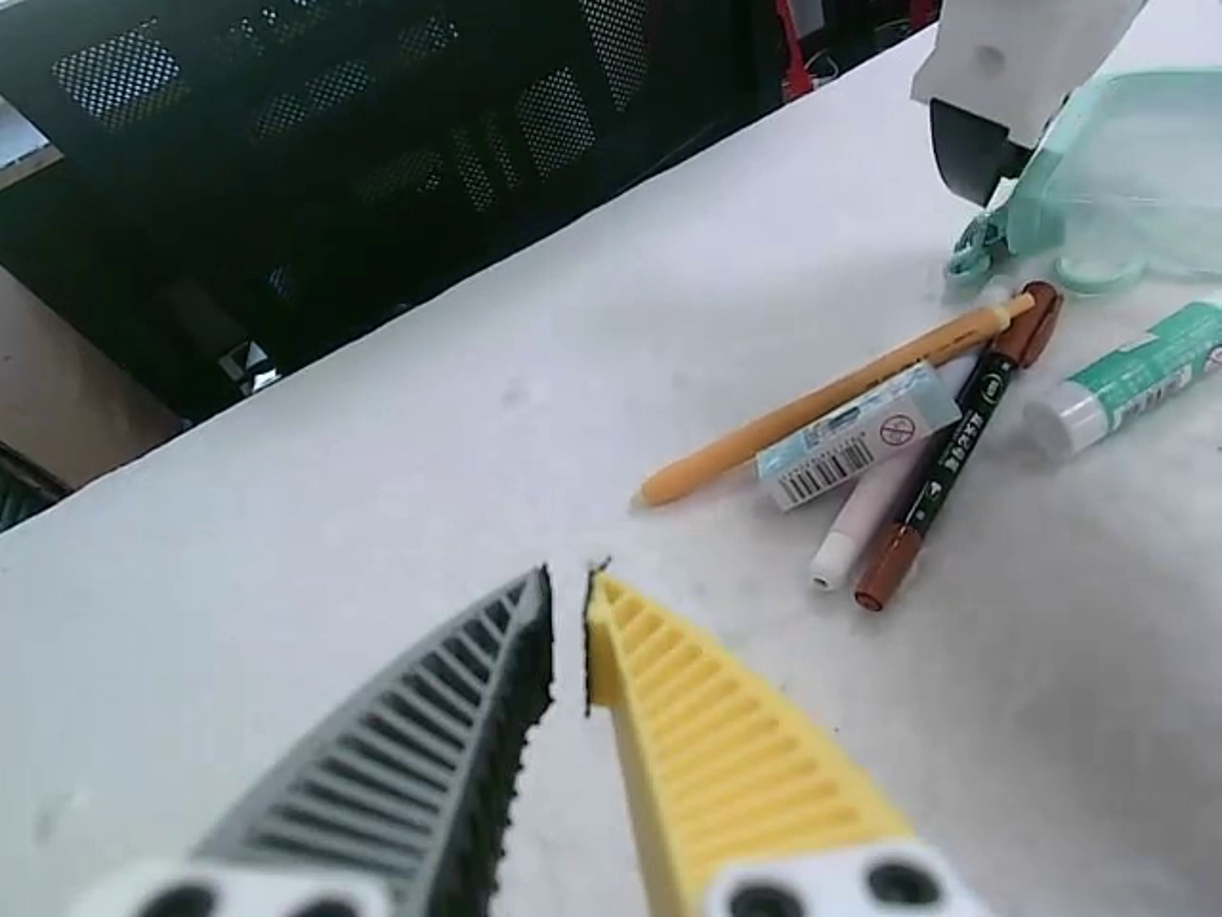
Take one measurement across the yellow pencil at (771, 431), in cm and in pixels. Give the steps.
Physical span ≈ 14.3 cm
Endpoints: (633, 504), (1029, 297)
Span in pixels = √((1029 - 633)² + (504 - 297)²) = 447 px
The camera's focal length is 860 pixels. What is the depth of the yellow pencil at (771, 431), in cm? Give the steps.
Depth = focal length · physical span / span in pixels = 860 · 14.3 / 447 = 27.5 cm
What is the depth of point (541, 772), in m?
0.233
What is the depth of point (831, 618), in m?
0.236
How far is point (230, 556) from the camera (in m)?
0.356
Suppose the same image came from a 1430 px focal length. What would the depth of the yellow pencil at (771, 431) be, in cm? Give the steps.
Depth = focal length · physical span / span in pixels = 1430 · 14.3 / 447 = 45.7 cm
